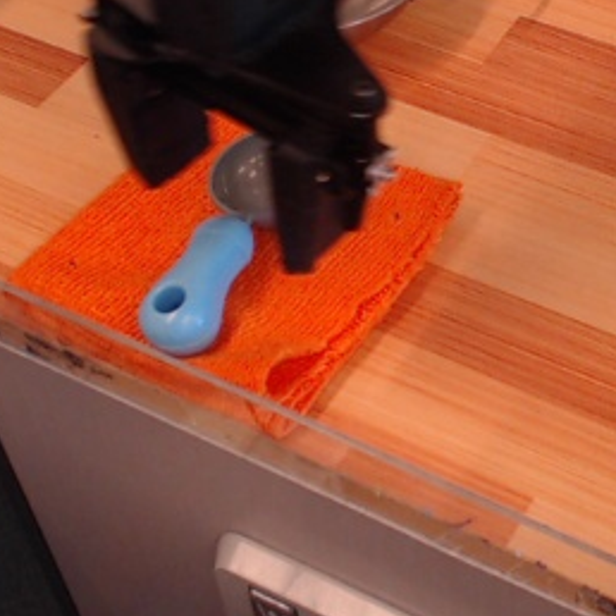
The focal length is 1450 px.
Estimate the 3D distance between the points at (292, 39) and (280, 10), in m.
0.008
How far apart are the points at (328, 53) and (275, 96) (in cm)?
2.4
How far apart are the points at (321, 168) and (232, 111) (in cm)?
3.6
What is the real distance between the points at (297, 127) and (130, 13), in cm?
6.2
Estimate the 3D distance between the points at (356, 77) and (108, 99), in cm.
8.5
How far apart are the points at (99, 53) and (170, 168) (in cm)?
4.6
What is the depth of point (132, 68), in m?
0.382
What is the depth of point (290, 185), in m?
0.361
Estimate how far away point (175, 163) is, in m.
0.416
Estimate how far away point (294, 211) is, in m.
0.368
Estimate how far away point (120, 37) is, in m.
0.380
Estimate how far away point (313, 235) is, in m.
0.373
